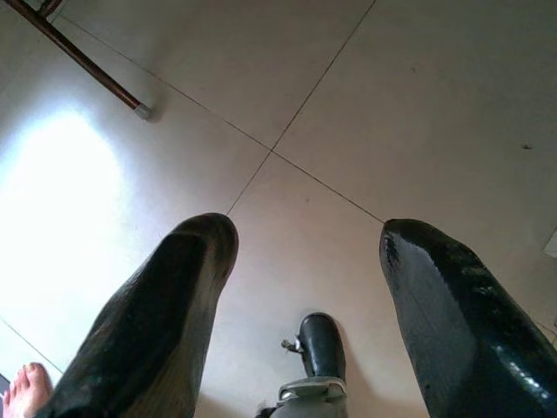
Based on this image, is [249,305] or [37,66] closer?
[249,305]

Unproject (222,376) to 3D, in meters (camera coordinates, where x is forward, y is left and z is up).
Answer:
(0.621, 0.104, -0.302)

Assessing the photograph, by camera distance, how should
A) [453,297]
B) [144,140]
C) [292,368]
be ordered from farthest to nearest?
[144,140], [292,368], [453,297]

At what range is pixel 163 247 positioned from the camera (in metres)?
0.07

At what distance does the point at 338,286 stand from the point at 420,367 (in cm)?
56.0

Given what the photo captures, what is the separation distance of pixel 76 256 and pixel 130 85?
37.7 centimetres

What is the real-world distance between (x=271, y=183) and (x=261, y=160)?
50mm

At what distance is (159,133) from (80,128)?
188 millimetres

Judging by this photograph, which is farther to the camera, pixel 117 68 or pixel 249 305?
pixel 117 68

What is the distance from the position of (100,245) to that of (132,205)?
10.1 cm

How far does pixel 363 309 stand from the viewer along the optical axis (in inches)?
24.15

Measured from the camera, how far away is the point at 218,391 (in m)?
0.62

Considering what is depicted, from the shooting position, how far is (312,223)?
649 mm

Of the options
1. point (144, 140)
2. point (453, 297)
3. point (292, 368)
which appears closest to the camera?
point (453, 297)

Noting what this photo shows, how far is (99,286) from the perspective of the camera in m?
0.69

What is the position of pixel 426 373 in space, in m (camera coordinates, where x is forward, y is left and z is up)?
(0.075, -0.031, -0.036)

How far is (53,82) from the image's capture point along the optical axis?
31.27 inches

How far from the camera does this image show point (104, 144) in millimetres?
736

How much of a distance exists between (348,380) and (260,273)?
23.6cm

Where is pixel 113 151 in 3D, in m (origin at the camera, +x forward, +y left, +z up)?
(0.729, 0.348, 0.113)

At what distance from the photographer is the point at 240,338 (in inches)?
24.70

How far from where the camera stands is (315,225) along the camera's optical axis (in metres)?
0.65

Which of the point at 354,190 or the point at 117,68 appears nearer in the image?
the point at 354,190
